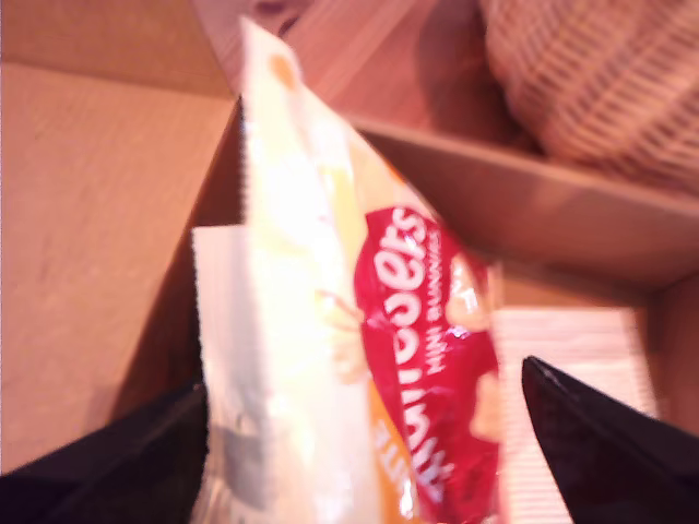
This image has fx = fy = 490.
far object the surface at (680, 161) vs the surface at (80, 472) ... the surface at (680, 161)
camera-to-surface at (374, 114) distance ... 27.0 cm
the surface at (416, 243) distance to camera ... 15.5 cm
larger camera distance the surface at (102, 195) or the surface at (614, 177) ... the surface at (614, 177)
3D dist the surface at (58, 238) to the surface at (416, 243) ... 11.5 cm
the surface at (614, 177) ↔ the surface at (374, 114) distance ... 12.4 cm
3D dist the surface at (80, 472) to the surface at (680, 161) ... 21.8 cm
